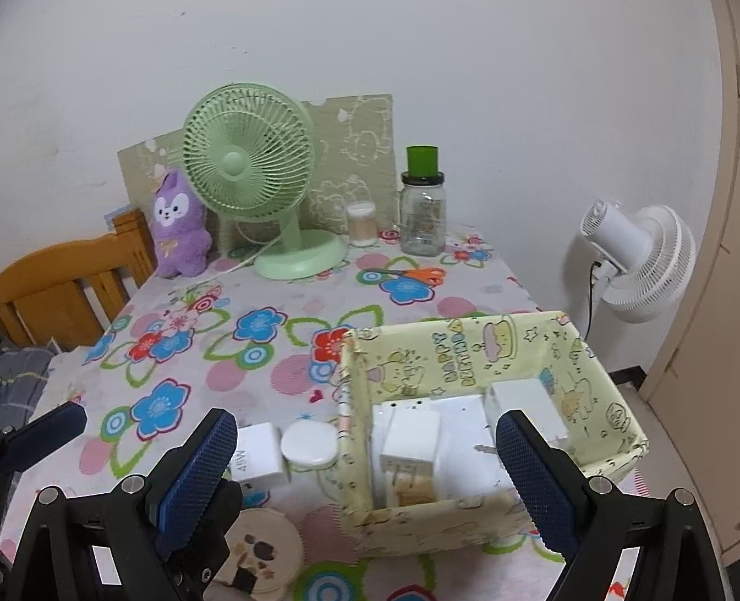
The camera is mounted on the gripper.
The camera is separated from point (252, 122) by 14.8 in.
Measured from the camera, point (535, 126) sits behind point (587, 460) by 15.3 in.
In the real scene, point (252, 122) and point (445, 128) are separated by 15.2 in, point to point.
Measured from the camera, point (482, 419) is 11.2 in away.
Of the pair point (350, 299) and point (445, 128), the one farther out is point (445, 128).
